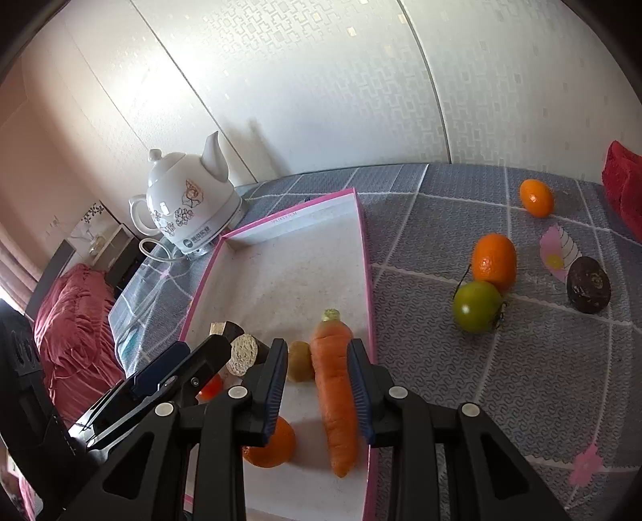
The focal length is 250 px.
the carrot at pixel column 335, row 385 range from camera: 0.134 m
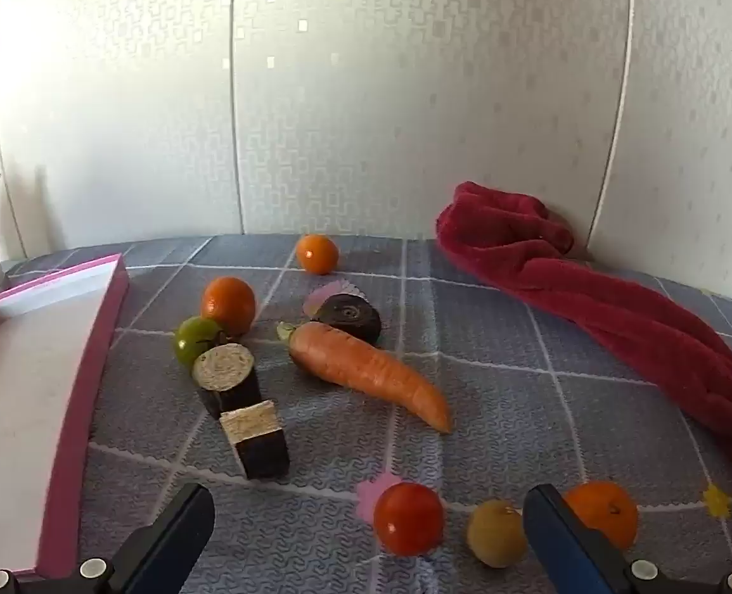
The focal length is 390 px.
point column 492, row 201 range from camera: 0.338 m
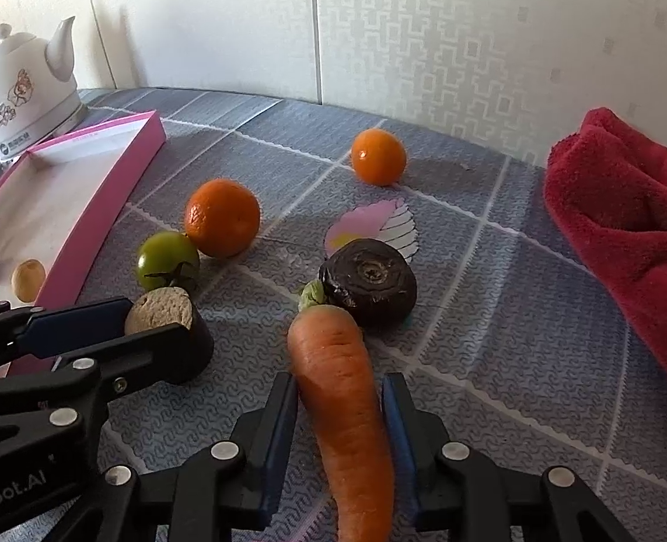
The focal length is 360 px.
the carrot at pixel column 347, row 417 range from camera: 0.110 m
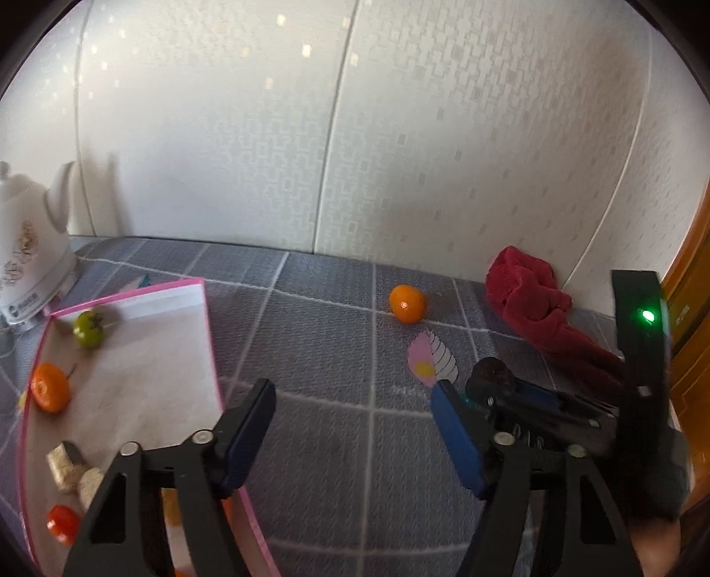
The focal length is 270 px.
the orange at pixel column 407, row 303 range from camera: 0.246 m
